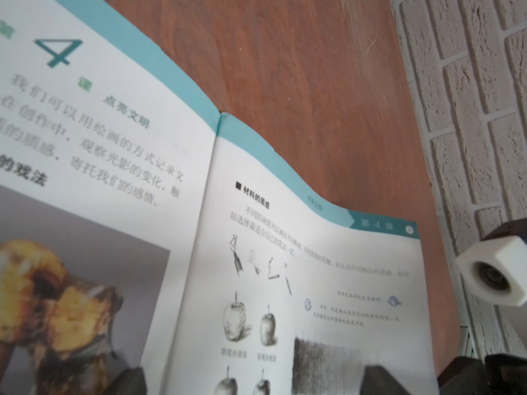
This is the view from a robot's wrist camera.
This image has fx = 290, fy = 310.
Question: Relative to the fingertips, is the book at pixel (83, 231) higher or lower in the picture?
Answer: Higher.

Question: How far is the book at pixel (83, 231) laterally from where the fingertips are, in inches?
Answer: Left 2.1 inches.

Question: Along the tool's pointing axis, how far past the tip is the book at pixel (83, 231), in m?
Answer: Roughly 0.015 meters.

